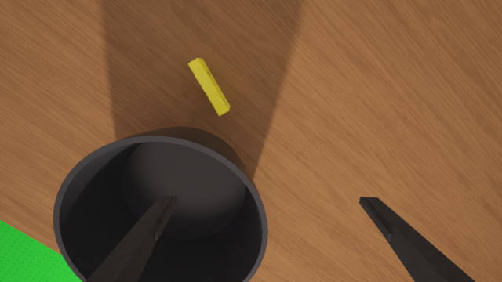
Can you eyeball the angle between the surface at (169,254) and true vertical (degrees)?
11

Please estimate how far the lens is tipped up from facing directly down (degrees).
17

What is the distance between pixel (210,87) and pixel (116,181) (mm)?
140

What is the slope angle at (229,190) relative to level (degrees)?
0

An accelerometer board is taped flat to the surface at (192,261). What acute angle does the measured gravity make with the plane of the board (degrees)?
10

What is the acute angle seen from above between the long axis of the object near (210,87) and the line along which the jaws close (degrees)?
61

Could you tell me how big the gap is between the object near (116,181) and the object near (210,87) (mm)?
20

